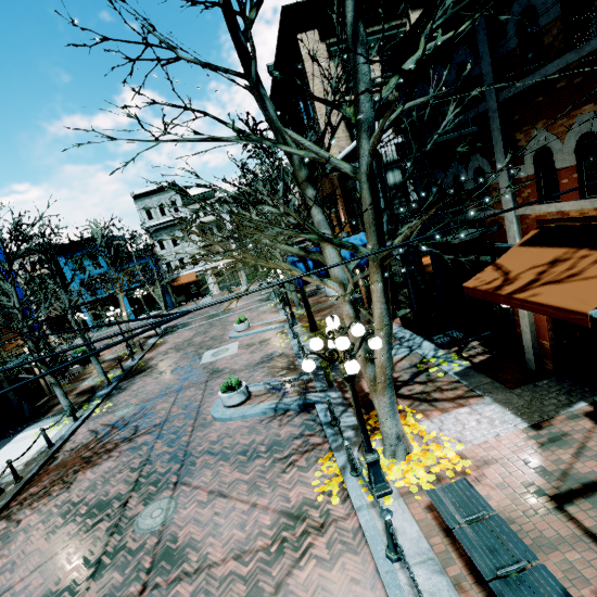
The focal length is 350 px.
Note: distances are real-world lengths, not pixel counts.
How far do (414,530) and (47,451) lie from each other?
13.8 m

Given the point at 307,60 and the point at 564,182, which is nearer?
the point at 564,182

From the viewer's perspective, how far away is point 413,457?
7.32 metres

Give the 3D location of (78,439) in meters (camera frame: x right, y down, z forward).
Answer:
(-8.79, 5.64, 13.62)

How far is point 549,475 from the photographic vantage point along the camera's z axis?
6.04 m

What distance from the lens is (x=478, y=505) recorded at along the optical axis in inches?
206

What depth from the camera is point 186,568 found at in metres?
6.42

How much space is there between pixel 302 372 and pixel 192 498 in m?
6.20

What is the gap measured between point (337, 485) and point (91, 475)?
815 centimetres

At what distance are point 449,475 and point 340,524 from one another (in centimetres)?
229

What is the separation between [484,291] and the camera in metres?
7.16

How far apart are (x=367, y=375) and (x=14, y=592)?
8.70 m

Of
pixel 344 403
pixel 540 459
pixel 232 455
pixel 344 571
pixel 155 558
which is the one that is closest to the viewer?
pixel 344 571

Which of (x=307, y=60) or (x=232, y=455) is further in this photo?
(x=307, y=60)

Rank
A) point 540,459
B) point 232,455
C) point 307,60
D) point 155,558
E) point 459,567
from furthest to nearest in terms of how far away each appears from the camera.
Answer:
1. point 307,60
2. point 232,455
3. point 155,558
4. point 540,459
5. point 459,567

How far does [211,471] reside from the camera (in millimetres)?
9102

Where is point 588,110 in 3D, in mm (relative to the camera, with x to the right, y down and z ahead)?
(4988, -3225, 6133)

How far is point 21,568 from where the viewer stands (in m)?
7.64

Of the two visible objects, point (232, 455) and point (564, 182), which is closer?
point (564, 182)

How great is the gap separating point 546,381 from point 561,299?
4101 millimetres

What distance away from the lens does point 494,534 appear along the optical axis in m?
4.76

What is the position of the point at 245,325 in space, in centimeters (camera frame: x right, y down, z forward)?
(-334, 172, 2184)

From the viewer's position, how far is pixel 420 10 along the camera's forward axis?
52.4 feet
